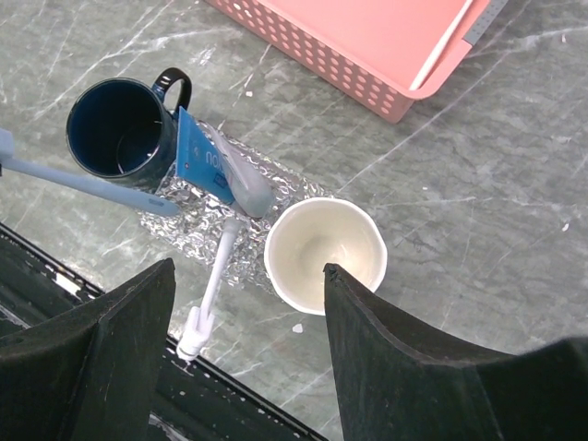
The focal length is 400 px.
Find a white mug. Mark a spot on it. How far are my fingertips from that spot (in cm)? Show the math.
Where the fingertips would meet: pixel (246, 270), depth ≈ 14.9 cm
White mug: pixel (324, 232), depth ≈ 31.5 cm
Ahead = object depth − fingertip depth = 31.5 − 14.9 = 16.6 cm
Right of the fingertips ≈ 5.5 cm
Down from the fingertips ≈ -0.8 cm
Straight-line distance = √(ahead² + right² + down²) = √(16.6² + 5.5² + (-0.8)²) = 17.5 cm
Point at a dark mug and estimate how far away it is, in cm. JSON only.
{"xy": [120, 119], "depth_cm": 39.8}
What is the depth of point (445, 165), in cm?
38.7
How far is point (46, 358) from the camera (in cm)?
6.3
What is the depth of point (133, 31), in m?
0.451
